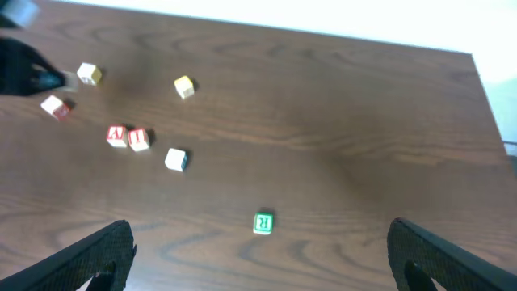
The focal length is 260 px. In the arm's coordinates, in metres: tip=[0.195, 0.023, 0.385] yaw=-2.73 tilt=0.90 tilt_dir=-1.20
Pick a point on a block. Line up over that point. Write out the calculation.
Block: pixel (176, 158)
Going straight down, the gripper lands at: (243, 269)
Error right in the picture ≈ -0.132 m
Error up in the picture ≈ 0.186 m
Picture right, in the arm's axes = (cos(yaw), sin(yaw)) = (cos(-2.73), sin(-2.73)) = (-0.916, -0.400)
Picture up, in the arm's axes = (-sin(yaw), cos(yaw)) = (0.400, -0.916)
Move = error right × picture right + error up × picture up = -0.132 × (-0.916, -0.400) + 0.186 × (0.400, -0.916) = (0.195, -0.118) m
Target = tip + move = (0.195, 0.023) + (0.195, -0.118) = (0.390, -0.095) m
Length of the move = √(0.195² + (-0.118)²) = 0.228 m
Lined up before the move (within 0.02 m)? 0.228 ≥ 0.02, so no
